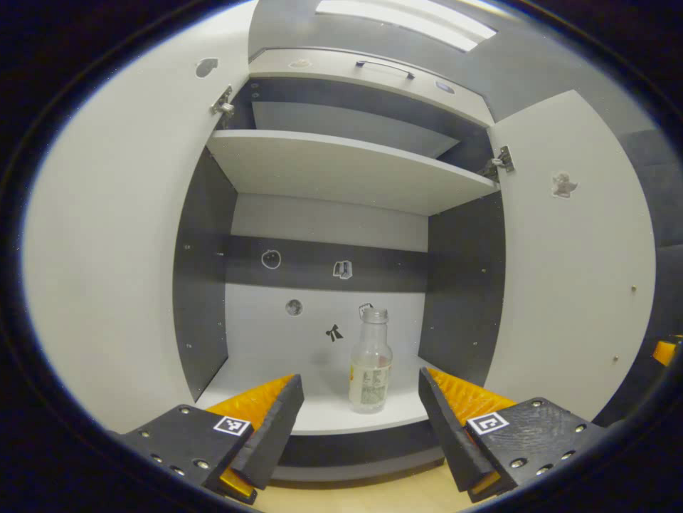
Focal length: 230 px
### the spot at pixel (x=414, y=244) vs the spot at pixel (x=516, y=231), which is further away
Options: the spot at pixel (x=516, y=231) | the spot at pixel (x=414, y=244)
the spot at pixel (x=414, y=244)

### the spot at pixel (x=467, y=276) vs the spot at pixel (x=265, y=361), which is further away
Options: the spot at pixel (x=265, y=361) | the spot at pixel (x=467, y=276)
the spot at pixel (x=265, y=361)

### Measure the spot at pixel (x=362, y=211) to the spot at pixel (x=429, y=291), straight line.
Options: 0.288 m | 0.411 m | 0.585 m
0.288 m

